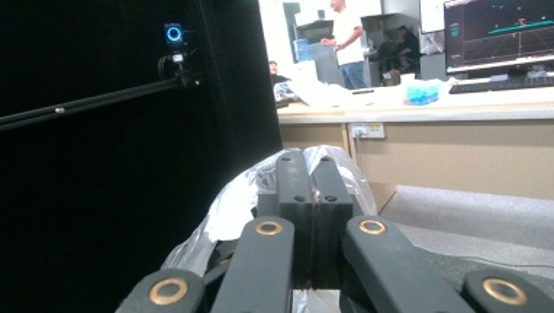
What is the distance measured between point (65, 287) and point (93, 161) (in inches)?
18.25

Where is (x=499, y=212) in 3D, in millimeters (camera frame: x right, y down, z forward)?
(1262, 317, 1789)

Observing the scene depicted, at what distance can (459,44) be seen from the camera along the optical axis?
5.116ft

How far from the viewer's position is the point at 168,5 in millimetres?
1315

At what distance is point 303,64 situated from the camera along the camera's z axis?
5.05 m

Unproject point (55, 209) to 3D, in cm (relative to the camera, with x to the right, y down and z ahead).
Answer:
(-76.2, 18.3, 107.0)

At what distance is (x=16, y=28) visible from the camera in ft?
3.13

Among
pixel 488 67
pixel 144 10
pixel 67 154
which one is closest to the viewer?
pixel 67 154

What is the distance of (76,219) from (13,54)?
22.60 inches

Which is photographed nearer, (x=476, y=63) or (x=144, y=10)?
(x=144, y=10)

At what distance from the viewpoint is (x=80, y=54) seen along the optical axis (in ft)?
3.57

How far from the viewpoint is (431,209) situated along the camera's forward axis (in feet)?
6.35

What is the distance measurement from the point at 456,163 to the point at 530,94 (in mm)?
383

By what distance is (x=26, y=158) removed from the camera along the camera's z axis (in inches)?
38.99

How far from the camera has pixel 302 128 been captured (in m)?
1.79

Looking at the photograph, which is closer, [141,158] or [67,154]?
[67,154]

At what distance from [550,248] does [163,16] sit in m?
2.02

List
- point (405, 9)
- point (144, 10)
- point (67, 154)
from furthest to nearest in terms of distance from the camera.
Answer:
point (405, 9)
point (144, 10)
point (67, 154)

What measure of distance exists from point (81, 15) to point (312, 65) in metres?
4.23

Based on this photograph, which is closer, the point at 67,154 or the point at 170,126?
the point at 67,154

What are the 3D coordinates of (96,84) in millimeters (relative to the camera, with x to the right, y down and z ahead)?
(-659, -262, 1137)

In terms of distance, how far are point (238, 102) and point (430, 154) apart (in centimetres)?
91.7

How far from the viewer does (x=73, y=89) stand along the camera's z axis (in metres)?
1.08
